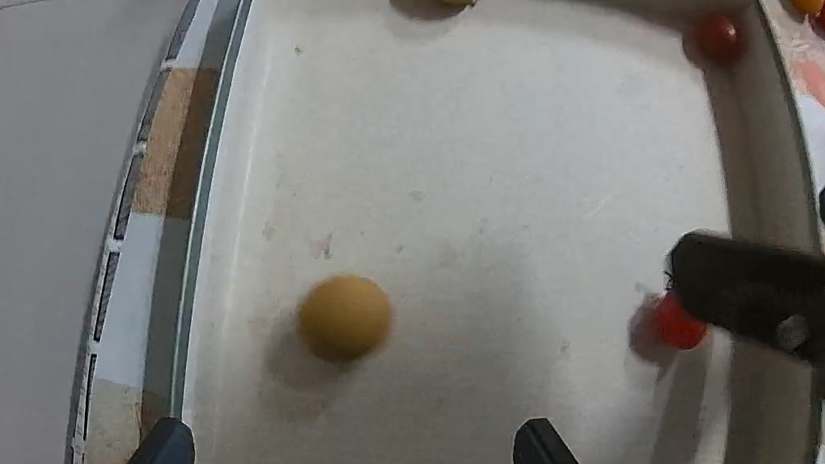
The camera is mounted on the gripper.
Turned a quarter turn counterclockwise, would the round brown fruit near (345, 317) sit above the red tomato near (682, 331) in the picture?
no
To tow the red tomato near (682, 331) over to the round brown fruit near (345, 317), which way should the robot drag it, left or right?
left
